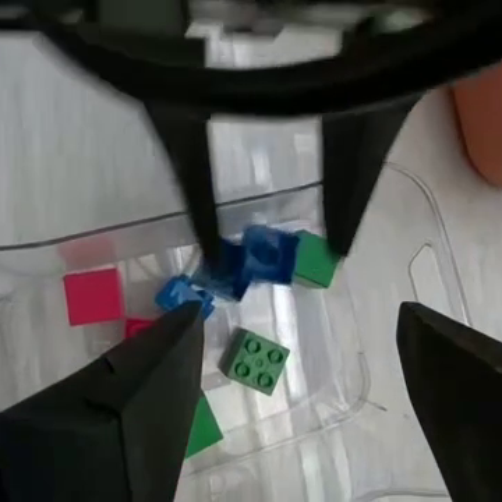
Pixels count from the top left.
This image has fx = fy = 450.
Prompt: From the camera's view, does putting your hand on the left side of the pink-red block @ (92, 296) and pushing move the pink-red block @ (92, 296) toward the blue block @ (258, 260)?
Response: Yes.

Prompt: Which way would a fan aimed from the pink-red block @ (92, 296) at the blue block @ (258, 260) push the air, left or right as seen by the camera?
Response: Right.

